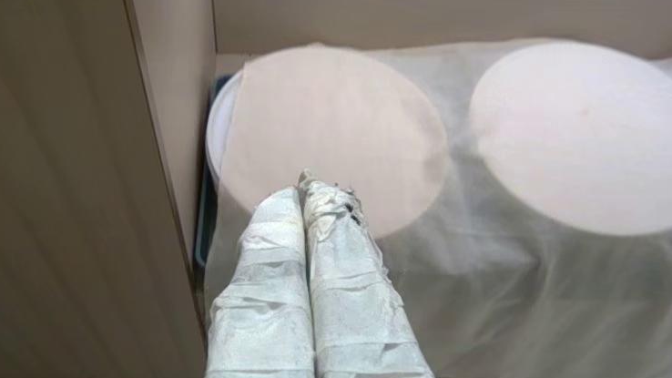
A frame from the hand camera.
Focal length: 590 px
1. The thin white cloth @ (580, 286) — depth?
59.6 centimetres
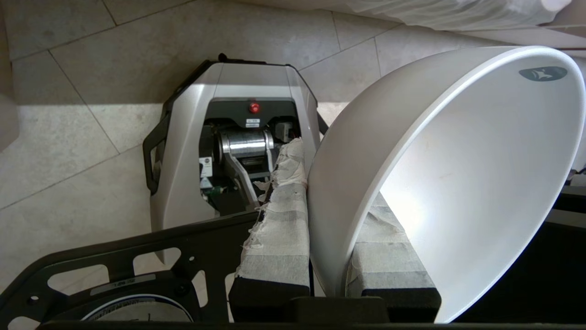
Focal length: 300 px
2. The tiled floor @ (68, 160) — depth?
88.9 centimetres
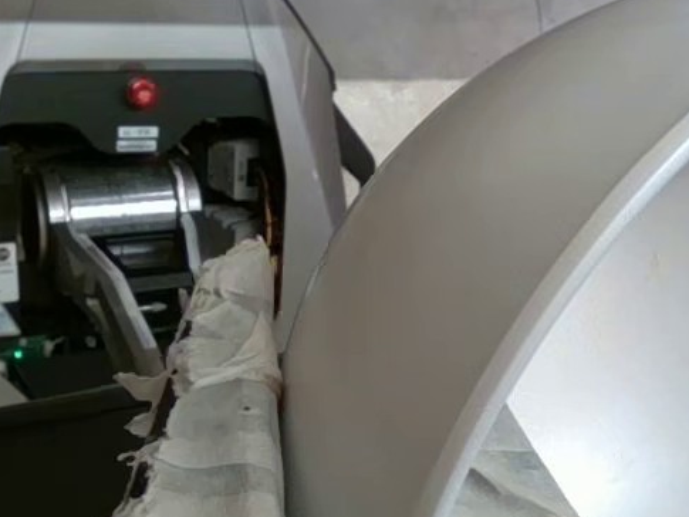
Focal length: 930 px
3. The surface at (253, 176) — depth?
99.6 centimetres
